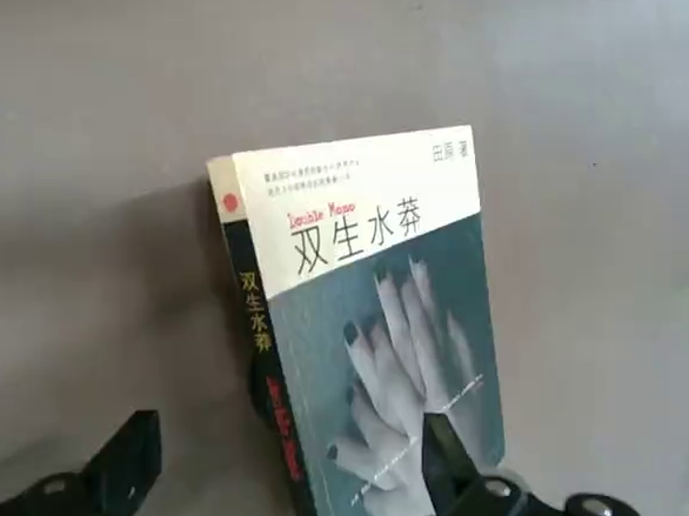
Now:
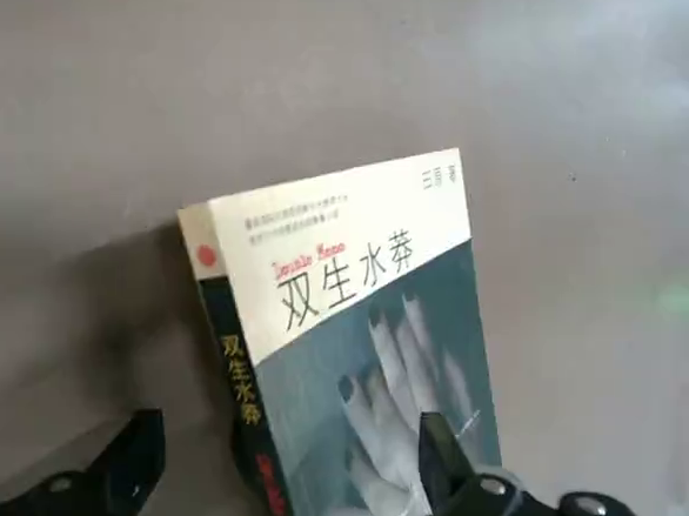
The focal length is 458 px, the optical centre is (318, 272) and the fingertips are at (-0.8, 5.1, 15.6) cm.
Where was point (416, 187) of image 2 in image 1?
[426, 159]
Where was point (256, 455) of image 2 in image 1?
[266, 377]
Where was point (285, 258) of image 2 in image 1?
[299, 210]
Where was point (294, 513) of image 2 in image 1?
[298, 434]
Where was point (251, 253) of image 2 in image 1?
[268, 203]
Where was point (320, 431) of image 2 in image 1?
[325, 366]
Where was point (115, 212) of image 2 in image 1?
[152, 168]
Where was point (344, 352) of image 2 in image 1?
[350, 301]
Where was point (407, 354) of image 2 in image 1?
[411, 311]
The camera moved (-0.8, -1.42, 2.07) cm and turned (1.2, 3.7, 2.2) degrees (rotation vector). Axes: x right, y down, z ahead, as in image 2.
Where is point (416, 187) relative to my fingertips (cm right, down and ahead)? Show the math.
Same point in image 1: (426, 159)
Lens distortion: small
With the camera's turn undone = (426, 159) rotated by (-1.2, -3.7, -2.2) degrees = (391, 167)
Shift in x = 391 − 416 = -25 px
Pixels from centre = 391 − 318 = 73 px
Depth = (focal length × move right − pixels from centre × move ahead) ÷ shift = (458 × (-0.8) − 73 × 2.07) ÷ (-25) = (-366.4 − 151.11) ÷ (-25) = -517.51 ÷ (-25) = 20.7 cm
Right of the camera = (x − centre x) × depth ÷ focal length = (416 − 318) × 20.7 ÷ 458 = 4.4 cm
Down from the camera = (y − centre y) × depth ÷ focal length = (187 − 272) × 20.7 ÷ 458 = -3.8 cm
From the fingertips = (right, down, depth) − fingertips = (4.4, -3.8, 20.7) − (-0.8, 5.1, 15.6) = (5.2, -8.9, 5.1) cm
Between the fingers? no
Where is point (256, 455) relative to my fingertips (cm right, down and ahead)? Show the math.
Same point in image 1: (266, 377)
Lens distortion: small
With the camera's turn undone = (266, 377) rotated by (-1.2, -3.7, -2.2) degrees = (240, 391)
Shift in y = 391 − 455 = -64 px
Pixels from centre = 391 − 272 = 119 px
Depth = (focal length × move down − pixels from centre × move ahead) ÷ shift = (458 × (-1.42) − 119 × 2.07) ÷ (-64) = (-650.36 − 246.33) ÷ (-64) = -896.69 ÷ (-64) = 14.0 cm
Right of the camera = (x − centre x) × depth ÷ focal length = (256 − 318) × 14.0 ÷ 458 = -1.9 cm
Down from the camera = (y − centre y) × depth ÷ focal length = (455 − 272) × 14.0 ÷ 458 = 5.6 cm
From the fingertips = (right, down, depth) − fingertips = (-1.9, 5.6, 14.0) − (-0.8, 5.1, 15.6) = (-1.1, 0.5, -1.6) cm
Between the fingers? yes
